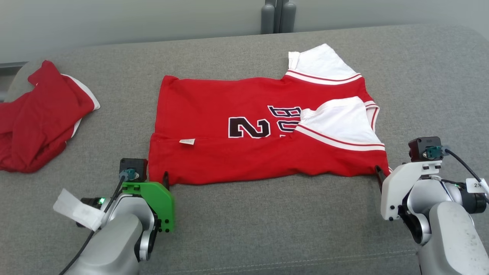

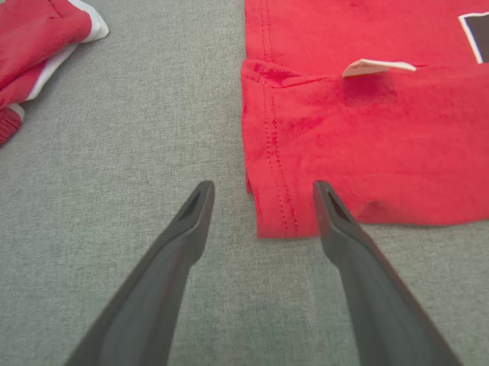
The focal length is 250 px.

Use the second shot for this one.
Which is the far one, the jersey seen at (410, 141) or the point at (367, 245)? The jersey seen at (410, 141) lies farther out.
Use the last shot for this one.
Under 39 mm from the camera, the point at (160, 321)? no
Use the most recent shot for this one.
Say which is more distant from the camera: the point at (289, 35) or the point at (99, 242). The point at (289, 35) is deeper.
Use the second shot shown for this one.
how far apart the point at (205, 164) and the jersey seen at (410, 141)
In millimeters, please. That's roughly 111 mm.
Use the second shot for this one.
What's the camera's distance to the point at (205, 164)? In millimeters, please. 146 mm from the camera.
